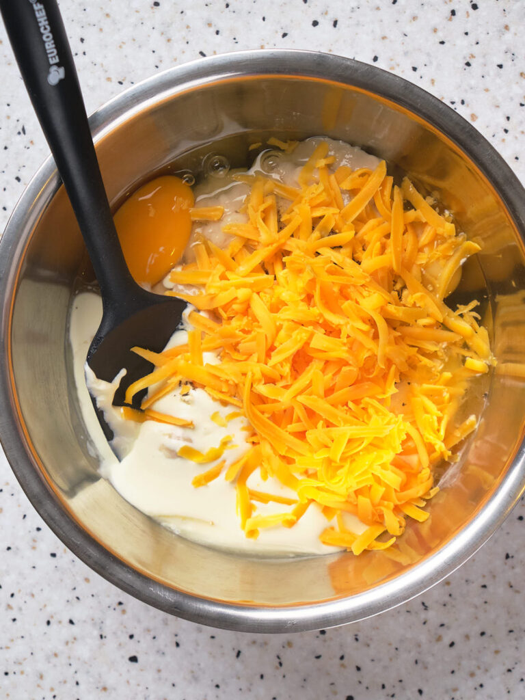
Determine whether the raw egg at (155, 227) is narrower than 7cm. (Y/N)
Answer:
Y
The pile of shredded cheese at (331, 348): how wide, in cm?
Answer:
roughly 13.2cm
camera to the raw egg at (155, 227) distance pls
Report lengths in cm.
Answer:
Maybe 34.9cm.
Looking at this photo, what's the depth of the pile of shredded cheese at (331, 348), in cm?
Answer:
About 32.2cm from the camera.
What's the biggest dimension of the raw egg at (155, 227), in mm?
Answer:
44mm or so.
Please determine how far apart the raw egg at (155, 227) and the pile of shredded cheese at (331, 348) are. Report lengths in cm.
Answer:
I'd say 8.7cm.
